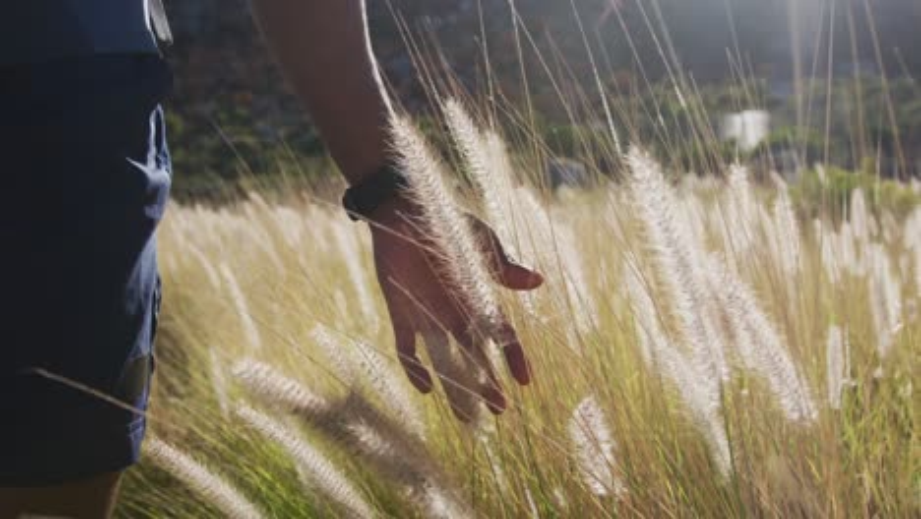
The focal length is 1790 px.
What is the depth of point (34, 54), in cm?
126.3
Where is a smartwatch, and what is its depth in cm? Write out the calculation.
Location: (372, 191)
Endpoints: (347, 211), (400, 172)
Size in pixels = sqrt((400 - 347)**2 + (211 - 172)**2) = 66 px
Real size ~ 5.2 cm
Depth = focal length * real size / size in pixels = 1790 * 5.2 / 66 = 141.0 cm
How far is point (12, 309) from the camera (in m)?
1.25
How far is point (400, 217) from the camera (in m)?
1.40
